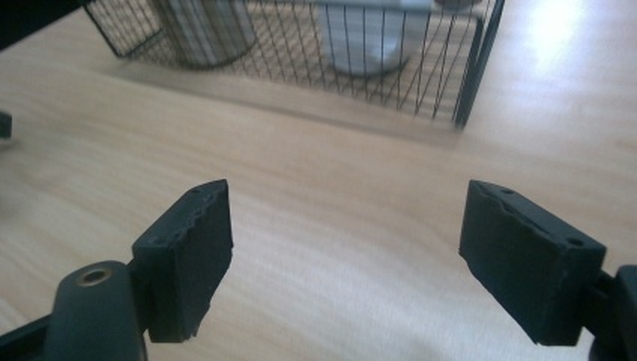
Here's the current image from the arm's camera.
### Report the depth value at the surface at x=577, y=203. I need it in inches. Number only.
7.0

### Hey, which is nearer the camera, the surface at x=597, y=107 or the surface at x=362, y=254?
surface at x=362, y=254

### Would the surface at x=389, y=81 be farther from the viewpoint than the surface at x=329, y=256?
yep

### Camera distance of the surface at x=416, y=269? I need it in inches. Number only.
6.7

